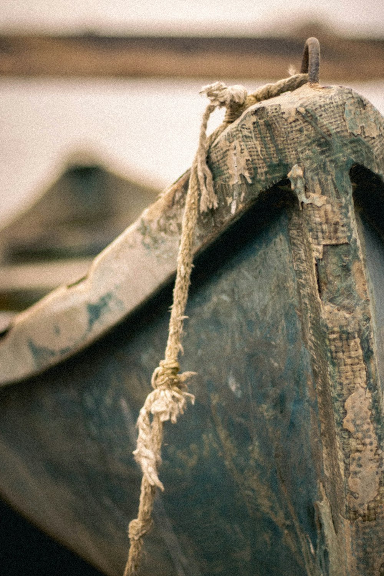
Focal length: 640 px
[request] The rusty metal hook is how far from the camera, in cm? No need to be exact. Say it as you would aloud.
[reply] sixty-one centimetres
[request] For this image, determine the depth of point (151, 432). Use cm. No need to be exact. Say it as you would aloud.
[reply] sixty-two centimetres
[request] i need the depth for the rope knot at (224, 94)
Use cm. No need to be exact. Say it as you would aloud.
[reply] sixty-two centimetres
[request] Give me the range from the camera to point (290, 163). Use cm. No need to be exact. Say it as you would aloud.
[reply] fifty-eight centimetres
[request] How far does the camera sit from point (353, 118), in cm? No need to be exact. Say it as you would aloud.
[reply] fifty-seven centimetres
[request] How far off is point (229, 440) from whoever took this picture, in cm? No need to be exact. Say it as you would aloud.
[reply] seventy-three centimetres
